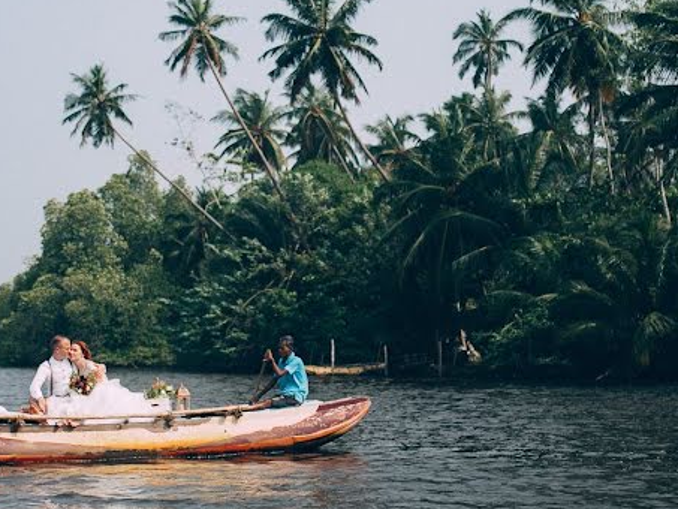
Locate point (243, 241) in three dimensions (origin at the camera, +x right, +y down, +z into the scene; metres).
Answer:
(-5.93, -0.80, 61.63)

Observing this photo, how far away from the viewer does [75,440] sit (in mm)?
17789

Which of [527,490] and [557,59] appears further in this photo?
[557,59]

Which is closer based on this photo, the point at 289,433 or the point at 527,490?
the point at 527,490

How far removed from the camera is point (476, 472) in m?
17.5

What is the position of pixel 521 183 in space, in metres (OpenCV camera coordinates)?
(8.60, -3.38, 47.54)

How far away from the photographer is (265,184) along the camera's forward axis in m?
62.4

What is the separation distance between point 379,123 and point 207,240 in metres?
16.2

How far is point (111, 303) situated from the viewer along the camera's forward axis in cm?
7270

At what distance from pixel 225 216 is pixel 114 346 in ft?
53.1

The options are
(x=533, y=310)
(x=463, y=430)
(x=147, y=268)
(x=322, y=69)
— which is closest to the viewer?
(x=463, y=430)

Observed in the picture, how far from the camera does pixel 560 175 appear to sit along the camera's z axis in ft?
164

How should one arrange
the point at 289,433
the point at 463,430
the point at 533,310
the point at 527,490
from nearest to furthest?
the point at 527,490 → the point at 289,433 → the point at 463,430 → the point at 533,310

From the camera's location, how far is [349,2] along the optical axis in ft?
185

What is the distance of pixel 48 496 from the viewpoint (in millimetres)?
14986

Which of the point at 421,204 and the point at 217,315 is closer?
the point at 421,204

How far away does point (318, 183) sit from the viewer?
60.8 meters

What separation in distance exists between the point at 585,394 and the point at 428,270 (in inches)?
558

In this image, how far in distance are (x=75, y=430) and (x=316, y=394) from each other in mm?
21165

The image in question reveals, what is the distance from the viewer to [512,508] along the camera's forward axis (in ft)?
46.1

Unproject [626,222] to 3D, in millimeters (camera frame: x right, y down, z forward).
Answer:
(12035, -1380, 42512)

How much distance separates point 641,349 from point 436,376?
12.8m

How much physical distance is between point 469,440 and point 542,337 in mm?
22334
